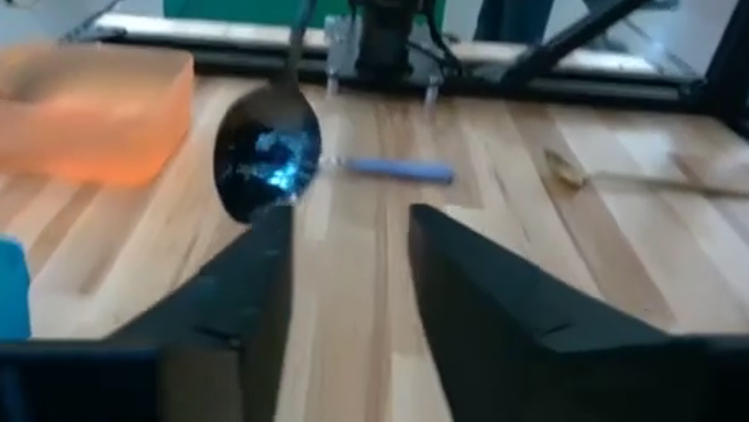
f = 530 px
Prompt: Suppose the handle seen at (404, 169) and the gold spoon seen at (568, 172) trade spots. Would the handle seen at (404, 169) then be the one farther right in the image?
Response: Yes

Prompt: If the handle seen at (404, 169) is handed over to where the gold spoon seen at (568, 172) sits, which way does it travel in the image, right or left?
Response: Right

